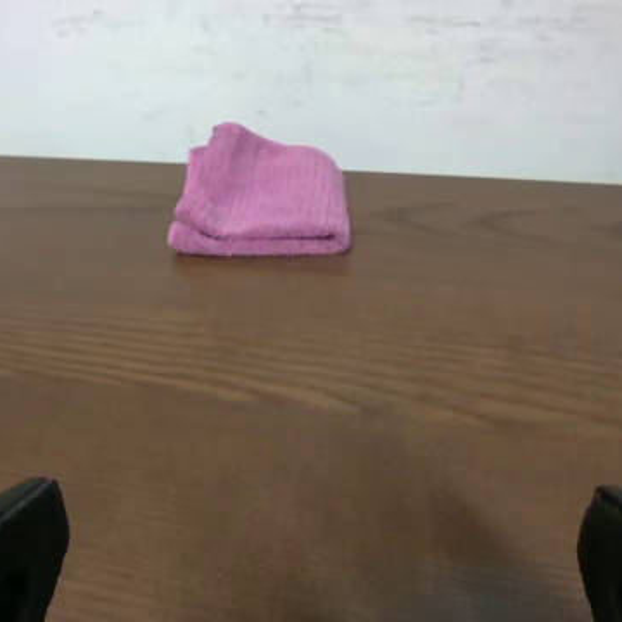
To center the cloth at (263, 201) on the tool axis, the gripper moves 1.9 inches left and 2.2 inches down.
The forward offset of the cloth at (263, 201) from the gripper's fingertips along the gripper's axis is 16.0 inches.
